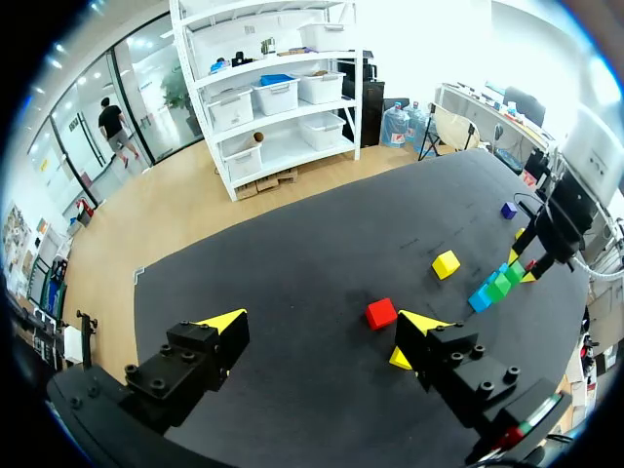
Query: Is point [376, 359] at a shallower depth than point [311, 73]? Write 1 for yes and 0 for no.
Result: 1
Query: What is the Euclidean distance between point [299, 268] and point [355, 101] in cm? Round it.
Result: 150
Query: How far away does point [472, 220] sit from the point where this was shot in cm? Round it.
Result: 35
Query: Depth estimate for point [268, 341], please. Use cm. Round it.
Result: 25
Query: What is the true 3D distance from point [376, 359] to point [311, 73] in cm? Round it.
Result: 181
